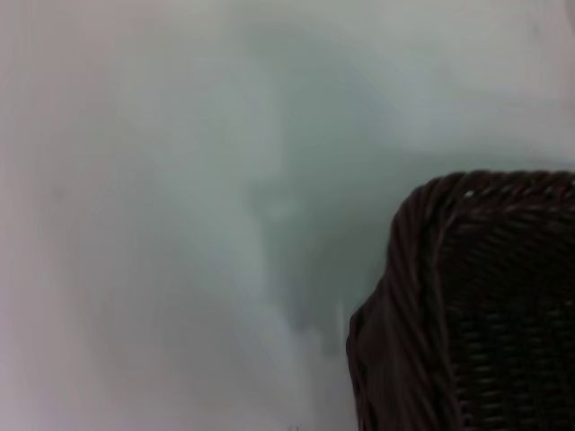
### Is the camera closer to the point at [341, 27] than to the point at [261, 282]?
No.

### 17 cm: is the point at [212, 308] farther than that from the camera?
Yes.

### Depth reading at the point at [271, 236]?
27.4 cm or so.

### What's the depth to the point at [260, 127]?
Approximately 29.0 cm.

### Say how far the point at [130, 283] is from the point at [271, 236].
About 7.2 cm.

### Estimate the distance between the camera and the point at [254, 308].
Around 26.1 cm.

